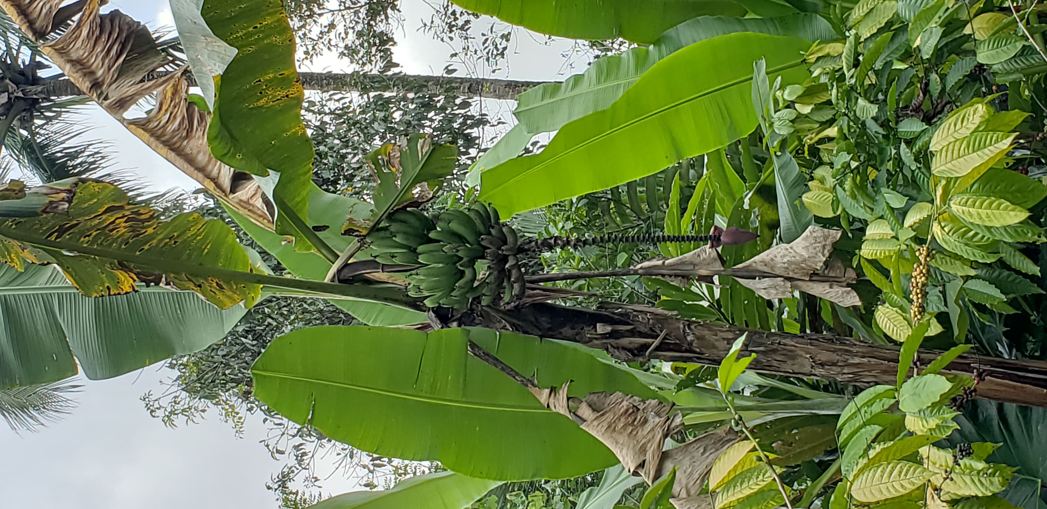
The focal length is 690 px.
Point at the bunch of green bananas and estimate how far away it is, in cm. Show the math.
Pixel: (453, 253)
Opposite edges: (368, 235), (522, 272)
Apparent size = sqrt((522 - 368)^2 + (272 - 235)^2) = 158 px
Real size ≈ 49.5 cm
Depth = focal length * real size / apparent size = 690 * 49.5 / 158 = 216.2 cm
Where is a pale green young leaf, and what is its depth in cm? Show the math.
Pixel: (889, 481)
Opposite edges: (850, 490), (932, 471)
Apparent size = sqrt((932 - 850)^2 + (490 - 471)^2) = 84 px
Real size ≈ 17.0 cm
Depth = focal length * real size / apparent size = 690 * 17.0 / 84 = 139.6 cm
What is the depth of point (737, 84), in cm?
274.0
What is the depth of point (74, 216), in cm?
225.6
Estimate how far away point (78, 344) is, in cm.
265.5
